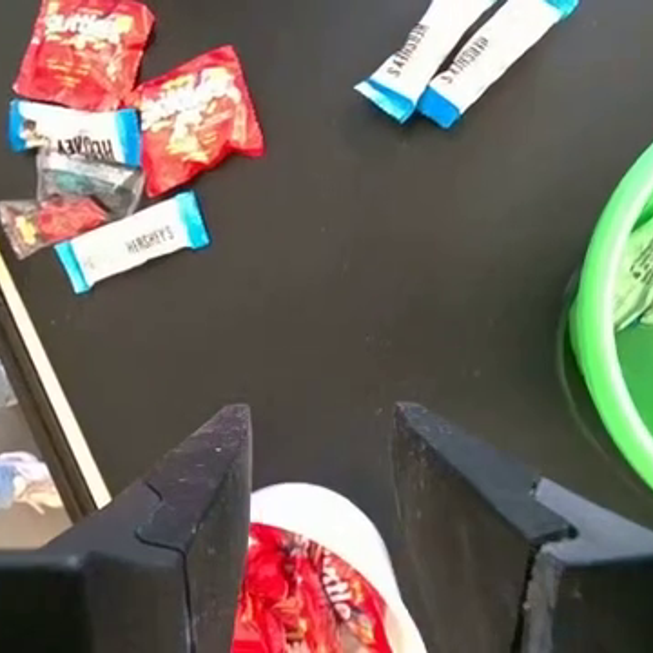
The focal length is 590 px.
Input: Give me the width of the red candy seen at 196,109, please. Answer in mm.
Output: Around 67 millimetres
